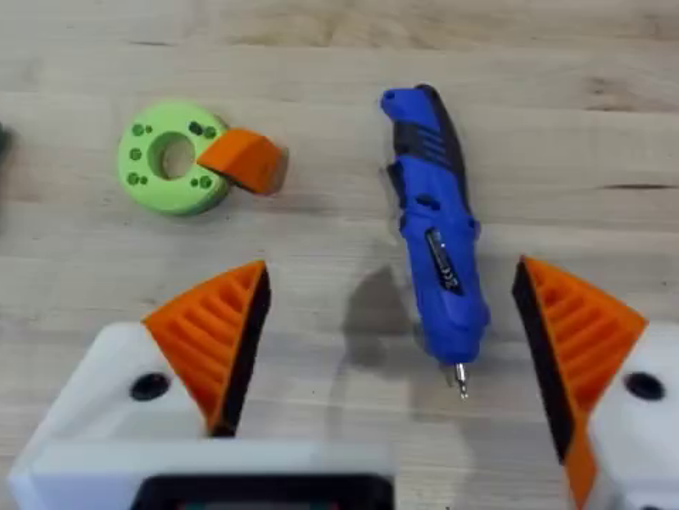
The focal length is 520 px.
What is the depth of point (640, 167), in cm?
39.1
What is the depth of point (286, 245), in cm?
40.6
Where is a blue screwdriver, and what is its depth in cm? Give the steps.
Location: (439, 225)
Edge pixels: (409, 88), (469, 362)
Apparent size = √((469 − 409)² + (362 − 88)²) = 280 px
Physical size ≈ 19.8 cm
Distance from the camera = focal length × physical size / apparent size = 520 × 19.8 / 280 = 36.8 cm
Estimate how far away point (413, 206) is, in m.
0.364
